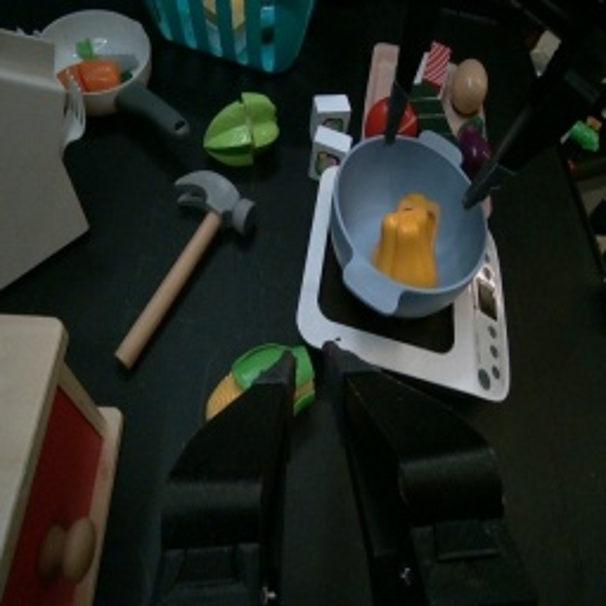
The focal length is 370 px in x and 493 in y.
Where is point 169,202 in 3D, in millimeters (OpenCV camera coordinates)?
(-136, -78, 374)

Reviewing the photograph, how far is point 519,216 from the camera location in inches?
17.23

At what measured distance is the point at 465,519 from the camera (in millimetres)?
71

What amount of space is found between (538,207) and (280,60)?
35.0cm

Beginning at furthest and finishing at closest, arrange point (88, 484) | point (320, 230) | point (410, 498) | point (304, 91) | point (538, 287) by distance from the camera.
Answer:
point (304, 91)
point (538, 287)
point (320, 230)
point (88, 484)
point (410, 498)

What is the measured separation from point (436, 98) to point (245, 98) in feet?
0.759

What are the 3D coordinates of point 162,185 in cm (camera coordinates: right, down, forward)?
(-14.6, -9.3, 38.2)

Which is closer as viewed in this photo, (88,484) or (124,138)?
(88,484)

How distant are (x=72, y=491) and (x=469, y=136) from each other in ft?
1.525

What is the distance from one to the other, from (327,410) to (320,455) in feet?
0.093

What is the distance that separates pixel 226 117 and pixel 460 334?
283 mm

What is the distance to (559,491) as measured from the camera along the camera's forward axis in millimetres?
306

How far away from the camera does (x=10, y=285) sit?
0.313 m

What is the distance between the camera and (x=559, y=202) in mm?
459

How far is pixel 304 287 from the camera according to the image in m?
0.307

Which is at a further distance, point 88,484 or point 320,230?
point 320,230

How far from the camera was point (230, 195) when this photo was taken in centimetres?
35.4

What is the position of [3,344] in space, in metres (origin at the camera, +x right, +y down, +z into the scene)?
(-0.145, 0.014, 0.177)

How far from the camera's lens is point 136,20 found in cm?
50.2

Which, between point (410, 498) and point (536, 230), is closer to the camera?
point (410, 498)

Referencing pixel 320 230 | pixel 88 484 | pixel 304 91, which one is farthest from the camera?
pixel 304 91

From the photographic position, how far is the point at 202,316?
32.4cm

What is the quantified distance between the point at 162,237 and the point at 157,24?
0.833 feet
